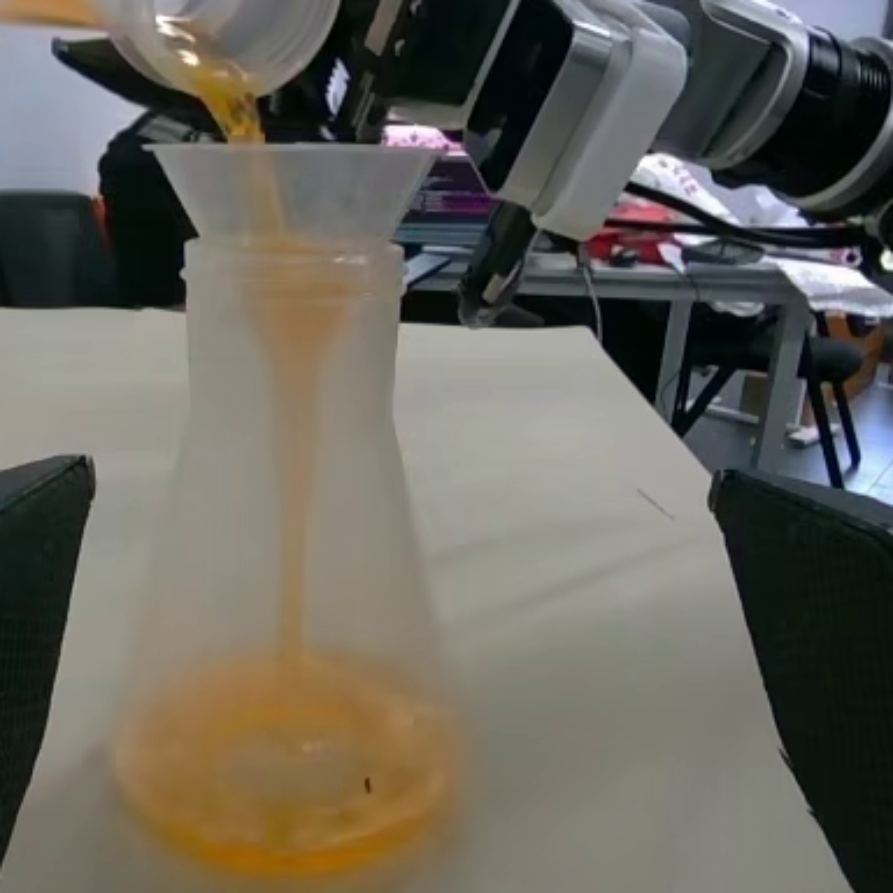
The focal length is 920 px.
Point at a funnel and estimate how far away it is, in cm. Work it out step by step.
Position in the image: (336, 189)
Edges: (175, 193), (415, 193)
Size in the image = 415 − 175 = 240 px
Physical size ≈ 4.2 cm
Depth = focal length × physical size ÷ size in the image = 920 × 4.2 ÷ 240 = 16.1 cm
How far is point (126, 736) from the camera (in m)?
0.220
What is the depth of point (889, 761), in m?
0.070
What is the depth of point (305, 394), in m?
0.172
